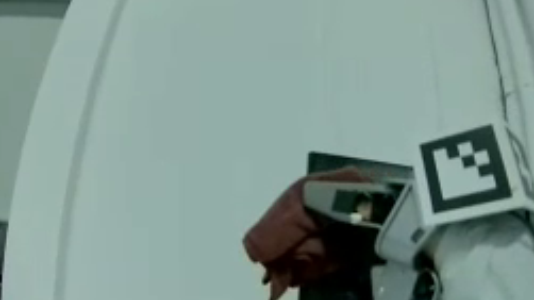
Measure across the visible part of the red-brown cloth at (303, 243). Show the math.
Physical span ≈ 8.6 cm
Opposite edges: (270, 209), (331, 271)
Span in pixels = √((331 - 270)² + (271 - 209)²) = 87 px
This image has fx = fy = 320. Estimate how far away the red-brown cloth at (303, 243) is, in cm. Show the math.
Distance from the camera = focal length × physical span / span in pixels = 320 × 8.6 / 87 = 31.6 cm
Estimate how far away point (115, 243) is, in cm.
48.4
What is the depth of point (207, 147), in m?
0.555
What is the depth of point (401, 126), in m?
0.688
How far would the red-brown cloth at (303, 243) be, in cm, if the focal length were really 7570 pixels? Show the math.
Distance from the camera = focal length × physical span / span in pixels = 7570 × 8.6 / 87 = 748.3 cm
